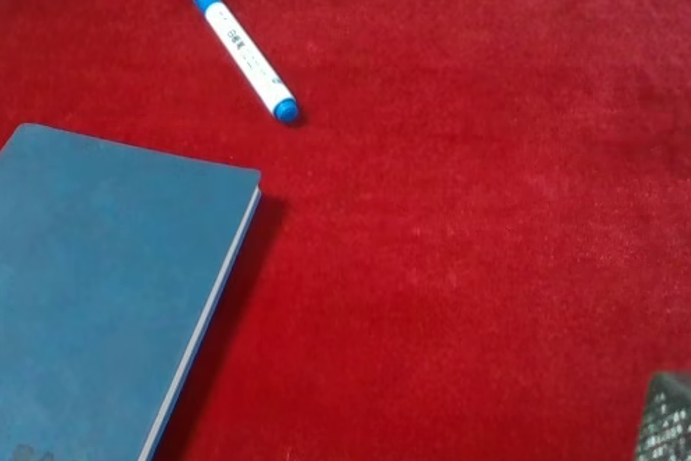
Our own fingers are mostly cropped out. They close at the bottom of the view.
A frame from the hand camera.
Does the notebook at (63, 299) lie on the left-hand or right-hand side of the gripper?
left
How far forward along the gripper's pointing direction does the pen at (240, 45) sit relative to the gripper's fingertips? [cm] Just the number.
43.6
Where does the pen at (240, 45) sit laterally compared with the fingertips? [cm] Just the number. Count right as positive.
-2.7
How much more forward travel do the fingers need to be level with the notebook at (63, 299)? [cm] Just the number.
28.2
